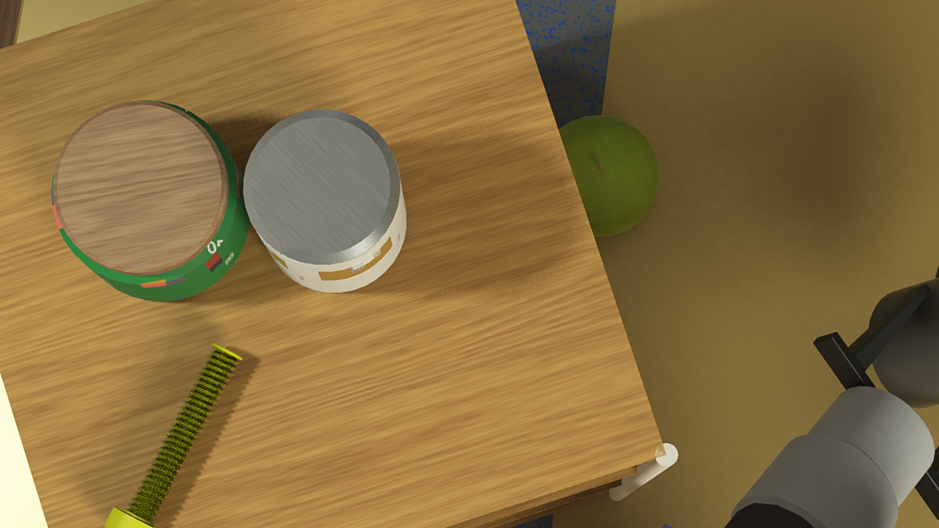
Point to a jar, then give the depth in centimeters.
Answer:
[150, 200], 126.9 centimeters

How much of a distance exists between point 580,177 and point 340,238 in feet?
1.842

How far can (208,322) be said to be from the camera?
1.363 meters

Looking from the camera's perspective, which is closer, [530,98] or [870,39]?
[530,98]

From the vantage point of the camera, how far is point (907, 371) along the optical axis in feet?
5.577

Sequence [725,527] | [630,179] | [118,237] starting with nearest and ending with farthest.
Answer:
[118,237] → [725,527] → [630,179]

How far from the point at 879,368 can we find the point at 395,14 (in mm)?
466

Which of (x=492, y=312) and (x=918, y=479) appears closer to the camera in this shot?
(x=492, y=312)

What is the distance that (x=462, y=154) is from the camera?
1371mm

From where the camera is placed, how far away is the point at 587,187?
1.790 metres

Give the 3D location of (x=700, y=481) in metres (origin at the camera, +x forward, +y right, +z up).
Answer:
(1.839, 0.143, -0.134)

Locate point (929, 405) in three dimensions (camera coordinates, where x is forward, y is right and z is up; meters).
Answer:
(1.727, 0.267, -0.082)

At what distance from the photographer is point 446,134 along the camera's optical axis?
1.372 meters

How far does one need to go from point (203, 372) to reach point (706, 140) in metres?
0.596

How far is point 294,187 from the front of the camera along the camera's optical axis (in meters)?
1.246

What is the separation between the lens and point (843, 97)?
1865 mm

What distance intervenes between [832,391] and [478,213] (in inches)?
21.08

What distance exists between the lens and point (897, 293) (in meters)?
1.724
